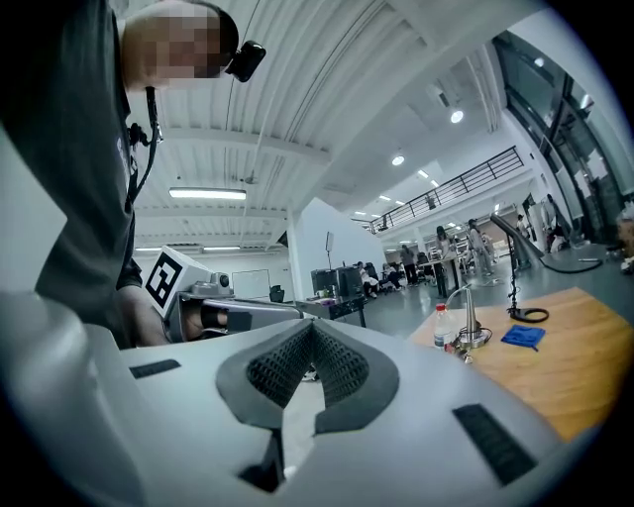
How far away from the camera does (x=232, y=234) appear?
4.325 m

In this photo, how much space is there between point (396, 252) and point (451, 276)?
7.201ft

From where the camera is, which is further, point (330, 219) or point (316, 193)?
point (330, 219)

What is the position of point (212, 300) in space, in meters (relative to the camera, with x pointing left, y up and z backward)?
(0.114, -0.056, -0.140)

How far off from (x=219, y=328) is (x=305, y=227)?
11.129ft

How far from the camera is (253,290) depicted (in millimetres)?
4338

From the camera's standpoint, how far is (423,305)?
7.649 feet

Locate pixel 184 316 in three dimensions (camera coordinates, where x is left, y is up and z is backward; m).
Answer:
(0.141, -0.071, -0.121)

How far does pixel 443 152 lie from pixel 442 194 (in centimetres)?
156.0

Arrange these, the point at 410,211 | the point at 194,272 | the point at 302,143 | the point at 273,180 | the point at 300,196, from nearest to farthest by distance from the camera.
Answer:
1. the point at 194,272
2. the point at 302,143
3. the point at 273,180
4. the point at 300,196
5. the point at 410,211

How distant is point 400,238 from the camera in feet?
15.368

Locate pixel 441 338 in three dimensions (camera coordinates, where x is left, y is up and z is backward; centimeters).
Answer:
(-42.7, -30.4, -38.1)

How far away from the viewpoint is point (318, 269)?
10.982 ft

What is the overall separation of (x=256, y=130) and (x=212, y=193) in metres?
1.182

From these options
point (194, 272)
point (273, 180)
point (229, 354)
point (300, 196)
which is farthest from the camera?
point (300, 196)

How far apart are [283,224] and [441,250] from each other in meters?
3.903

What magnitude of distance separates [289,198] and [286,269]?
2501 mm

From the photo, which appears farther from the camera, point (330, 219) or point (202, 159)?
point (330, 219)

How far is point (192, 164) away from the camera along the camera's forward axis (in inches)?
64.31

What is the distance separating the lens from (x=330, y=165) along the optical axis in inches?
80.25

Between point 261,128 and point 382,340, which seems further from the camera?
point 261,128

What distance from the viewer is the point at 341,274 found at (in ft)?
11.565

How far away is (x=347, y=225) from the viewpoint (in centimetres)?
418.0
